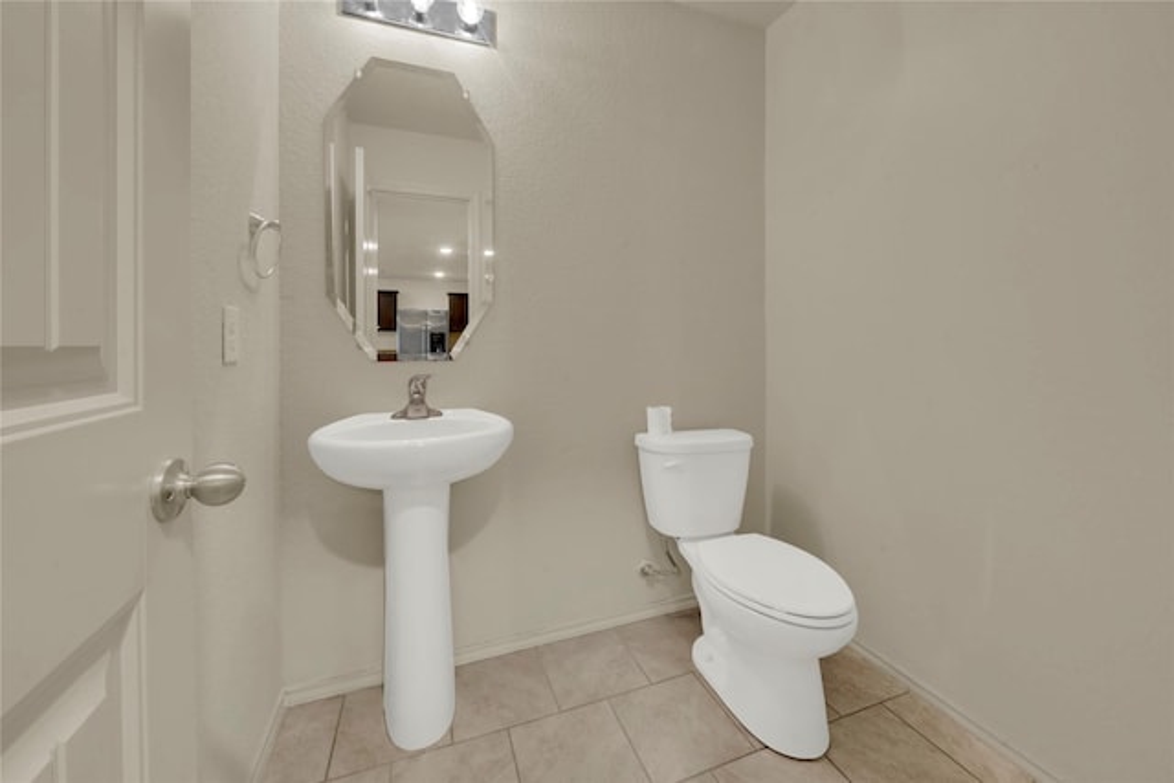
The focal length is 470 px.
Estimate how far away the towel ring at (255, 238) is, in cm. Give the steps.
Edge pixels: (266, 217), (256, 276)
True size ≈ 14.1 cm
Apparent size = √((266 - 256)² + (276 - 217)²) = 60 px
Distance from the camera = focal length × true size / apparent size = 470 × 14.1 / 60 = 110.5 cm
